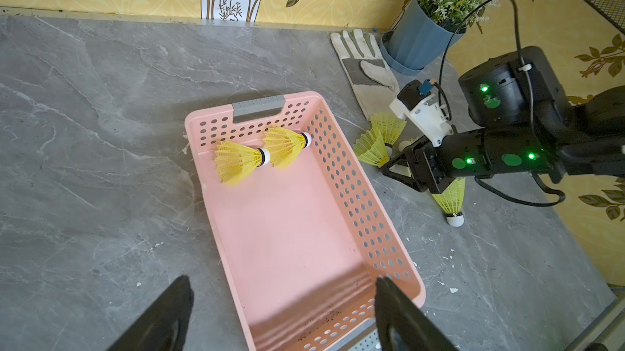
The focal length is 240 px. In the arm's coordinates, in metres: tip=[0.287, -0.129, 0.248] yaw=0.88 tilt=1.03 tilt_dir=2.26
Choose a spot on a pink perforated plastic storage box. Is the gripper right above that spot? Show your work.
Pink perforated plastic storage box: pixel (307, 238)
Going straight down, the gripper lands at: (220, 300)
Error right in the image ≈ 0.116 m
Error up in the image ≈ 0.074 m
Image right, in the arm's axes = (cos(yaw), sin(yaw)) = (cos(0.88), sin(0.88)) = (0.637, 0.771)
Image up, in the arm's axes = (-sin(yaw), cos(yaw)) = (-0.771, 0.637)
Move = error right × image right + error up × image up = 0.116 × (0.637, 0.771) + 0.074 × (-0.771, 0.637) = (0.017, 0.137) m
Goal = tip + move = (0.287, -0.129) + (0.017, 0.137) = (0.304, 0.008) m
Length of the move = √(0.017² + 0.137²) = 0.138 m
Lined up (within 0.02 m)? 0.138 ≥ 0.02, so no
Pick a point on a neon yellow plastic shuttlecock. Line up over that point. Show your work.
Neon yellow plastic shuttlecock: pixel (239, 158)
Going straight down, the gripper lands at: (220, 300)
Error right in the image ≈ 0.002 m
Error up in the image ≈ 0.157 m
Image right, in the arm's axes = (cos(yaw), sin(yaw)) = (cos(0.88), sin(0.88)) = (0.637, 0.771)
Image up, in the arm's axes = (-sin(yaw), cos(yaw)) = (-0.771, 0.637)
Move = error right × image right + error up × image up = 0.002 × (0.637, 0.771) + 0.157 × (-0.771, 0.637) = (-0.120, 0.102) m
Goal = tip + move = (0.287, -0.129) + (-0.120, 0.102) = (0.167, -0.027) m
Length of the move = √((-0.120)² + 0.102²) = 0.157 m
Lined up already (within 0.02 m)? 0.157 ≥ 0.02, so no
